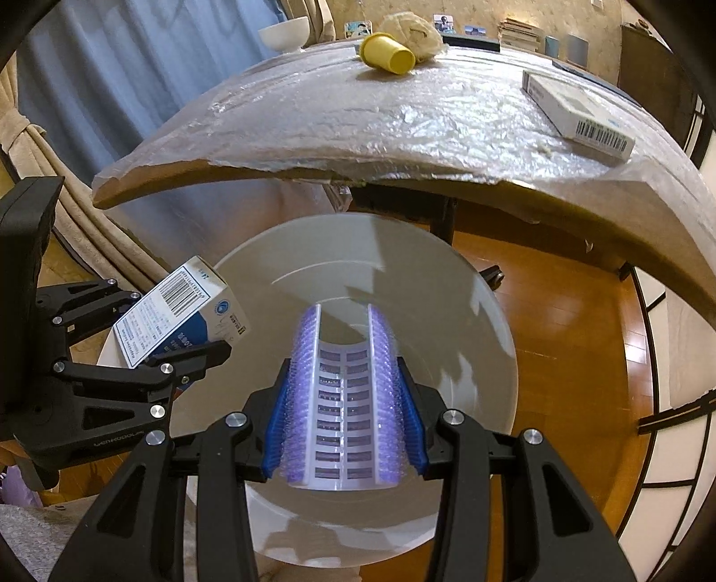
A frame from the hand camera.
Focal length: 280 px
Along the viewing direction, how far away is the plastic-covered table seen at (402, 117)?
Approximately 11.3 centimetres
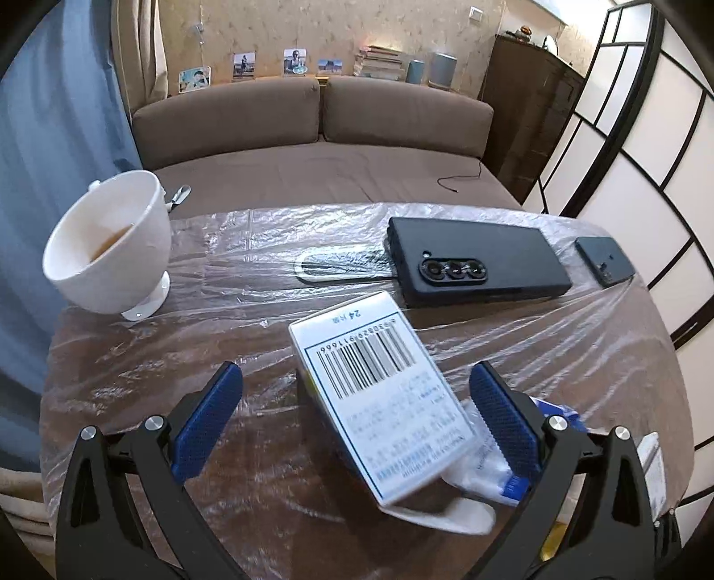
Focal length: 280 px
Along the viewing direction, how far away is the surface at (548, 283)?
Approximately 17.7 centimetres
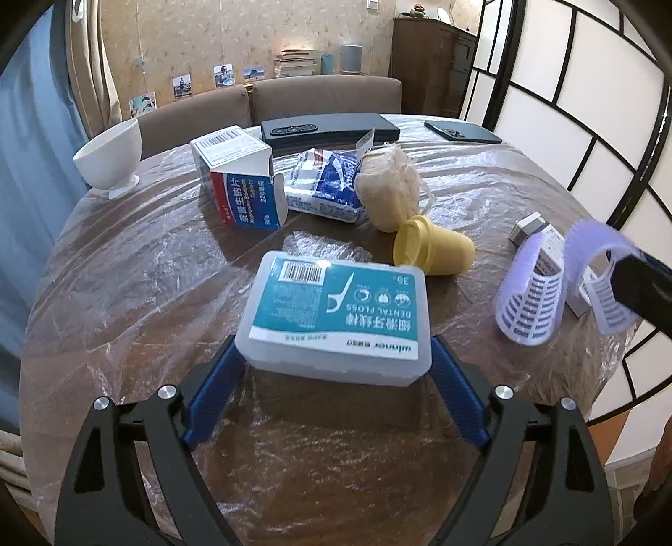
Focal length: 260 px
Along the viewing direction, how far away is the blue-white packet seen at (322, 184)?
Approximately 16.7 centimetres
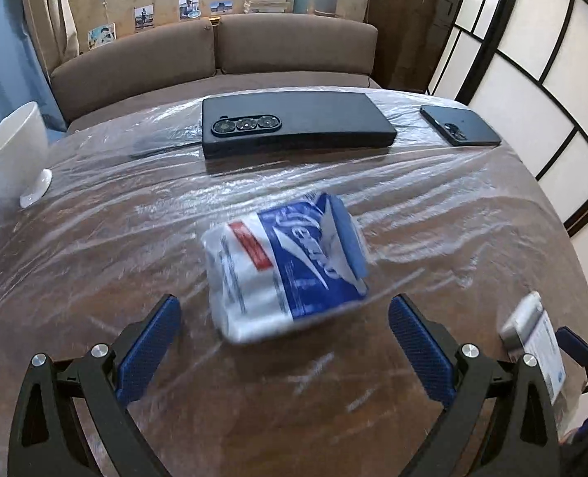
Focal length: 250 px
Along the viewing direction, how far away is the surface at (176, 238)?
Approximately 13.5 centimetres
